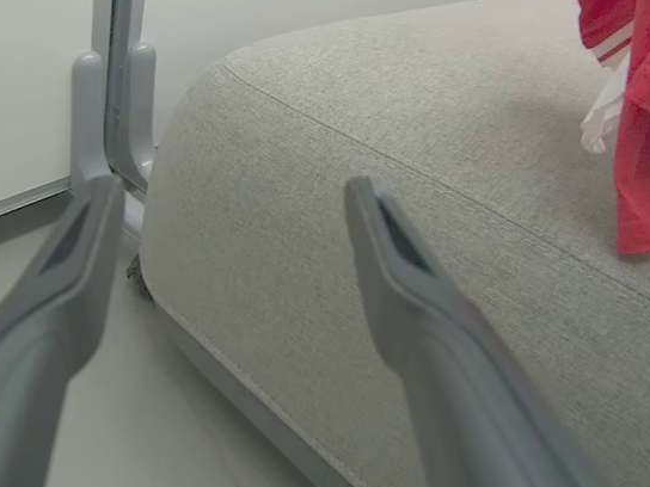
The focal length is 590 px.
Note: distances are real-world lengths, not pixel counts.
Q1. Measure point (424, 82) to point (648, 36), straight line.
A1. roughly 5.5 inches

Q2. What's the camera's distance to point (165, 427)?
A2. roughly 21.7 inches

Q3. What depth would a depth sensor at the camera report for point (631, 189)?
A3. roughly 11.7 inches

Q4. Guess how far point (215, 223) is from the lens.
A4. roughly 16.7 inches

